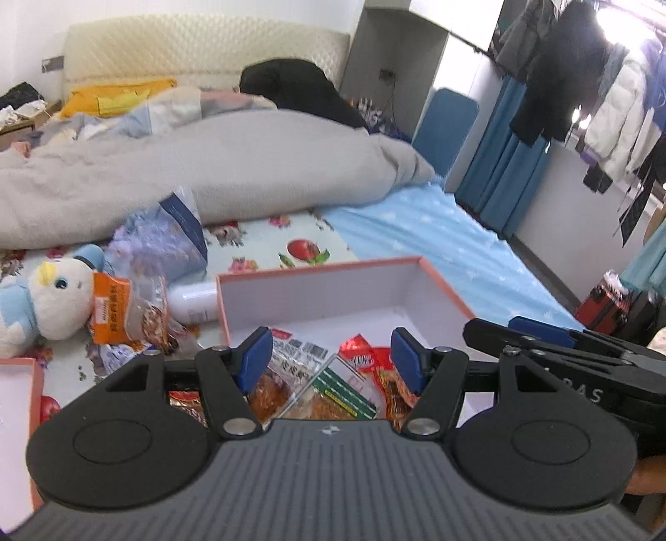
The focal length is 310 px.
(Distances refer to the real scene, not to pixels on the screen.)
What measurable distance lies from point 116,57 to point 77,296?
1.683 m

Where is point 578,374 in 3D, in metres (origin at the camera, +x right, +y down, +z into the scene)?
(0.108, 0.050, 0.098)

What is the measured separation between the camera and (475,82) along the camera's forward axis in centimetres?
177.7

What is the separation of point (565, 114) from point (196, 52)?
1995mm

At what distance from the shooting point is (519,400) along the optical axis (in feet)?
0.206

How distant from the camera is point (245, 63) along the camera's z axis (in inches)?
60.79

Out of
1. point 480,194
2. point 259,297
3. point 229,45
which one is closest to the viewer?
point 259,297

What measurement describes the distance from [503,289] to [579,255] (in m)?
1.703

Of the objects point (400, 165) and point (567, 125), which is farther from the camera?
point (567, 125)

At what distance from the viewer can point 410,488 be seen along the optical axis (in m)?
0.043

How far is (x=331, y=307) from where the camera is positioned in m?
0.504

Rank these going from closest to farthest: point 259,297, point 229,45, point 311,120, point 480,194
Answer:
point 259,297
point 311,120
point 229,45
point 480,194

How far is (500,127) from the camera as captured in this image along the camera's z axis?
203.2 cm

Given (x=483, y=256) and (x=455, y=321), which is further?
(x=483, y=256)

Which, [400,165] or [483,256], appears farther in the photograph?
[400,165]

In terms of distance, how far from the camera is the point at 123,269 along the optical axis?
40.6 cm

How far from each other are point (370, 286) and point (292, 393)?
22.0 cm

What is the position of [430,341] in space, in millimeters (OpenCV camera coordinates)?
(169, 139, 510)

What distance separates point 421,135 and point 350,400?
1870 millimetres

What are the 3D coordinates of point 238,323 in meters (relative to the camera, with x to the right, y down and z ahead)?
(-0.139, 0.093, 0.443)

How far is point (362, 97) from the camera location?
201.2 centimetres

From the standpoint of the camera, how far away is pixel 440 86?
1.700 m

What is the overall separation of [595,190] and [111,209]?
79.88 inches
